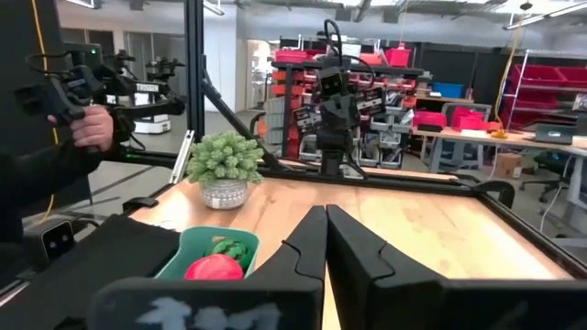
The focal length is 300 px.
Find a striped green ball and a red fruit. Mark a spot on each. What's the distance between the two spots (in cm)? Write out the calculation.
Striped green ball: at (229, 247), depth ≈ 34.9 cm
Red fruit: at (216, 267), depth ≈ 29.5 cm
Gap in the image plane ≈ 0.5 cm
Depth gap = 34.9 - 29.5 = 5.4 cm
Straight-line distance = sqrt(gap in the image plane^2 + depth gap^2) = sqrt(0.5^2 + 5.4^2) = 5.4 cm
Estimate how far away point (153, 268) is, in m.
0.37
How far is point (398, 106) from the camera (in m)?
2.06
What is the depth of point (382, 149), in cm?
222.2
